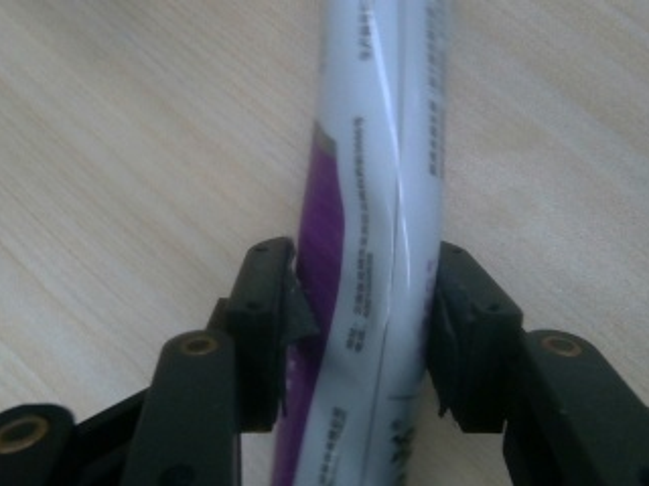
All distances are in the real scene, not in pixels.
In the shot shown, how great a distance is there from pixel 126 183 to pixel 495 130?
0.104 metres

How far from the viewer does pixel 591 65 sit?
0.383ft

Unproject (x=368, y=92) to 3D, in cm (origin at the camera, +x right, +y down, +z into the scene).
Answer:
(0.8, -2.7, 7.8)

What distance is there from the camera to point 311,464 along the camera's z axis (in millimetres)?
81

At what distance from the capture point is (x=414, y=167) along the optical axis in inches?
3.01

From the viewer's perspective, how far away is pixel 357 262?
7.8cm

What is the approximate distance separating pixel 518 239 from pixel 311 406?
0.071m

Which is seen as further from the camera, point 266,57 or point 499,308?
point 266,57

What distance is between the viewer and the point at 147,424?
0.051 m

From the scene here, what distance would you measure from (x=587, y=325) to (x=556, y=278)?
1.4 cm

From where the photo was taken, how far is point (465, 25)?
0.120 metres

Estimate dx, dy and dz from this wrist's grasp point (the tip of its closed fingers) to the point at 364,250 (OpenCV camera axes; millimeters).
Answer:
(1, -5, -35)

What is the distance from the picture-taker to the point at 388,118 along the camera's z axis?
0.252 feet

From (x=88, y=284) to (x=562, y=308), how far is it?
0.131 m

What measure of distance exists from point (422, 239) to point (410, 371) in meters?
0.024

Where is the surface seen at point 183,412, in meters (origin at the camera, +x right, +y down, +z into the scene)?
(-0.017, 0.021, 0.053)

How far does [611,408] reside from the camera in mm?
55

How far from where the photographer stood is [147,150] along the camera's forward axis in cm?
12.6

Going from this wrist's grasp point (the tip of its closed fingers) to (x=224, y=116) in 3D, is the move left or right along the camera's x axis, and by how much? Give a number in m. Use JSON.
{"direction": "left", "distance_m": 0.034}

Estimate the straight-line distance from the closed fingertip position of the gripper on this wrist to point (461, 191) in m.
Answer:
0.037

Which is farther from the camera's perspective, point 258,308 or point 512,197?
point 512,197

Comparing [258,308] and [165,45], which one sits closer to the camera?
[258,308]

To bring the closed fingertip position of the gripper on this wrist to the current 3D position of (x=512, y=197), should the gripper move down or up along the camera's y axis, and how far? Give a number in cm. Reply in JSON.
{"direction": "up", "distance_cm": 1.8}

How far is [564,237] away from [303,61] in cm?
8.5

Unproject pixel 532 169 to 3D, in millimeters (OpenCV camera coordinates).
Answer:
(54, -19, 117)
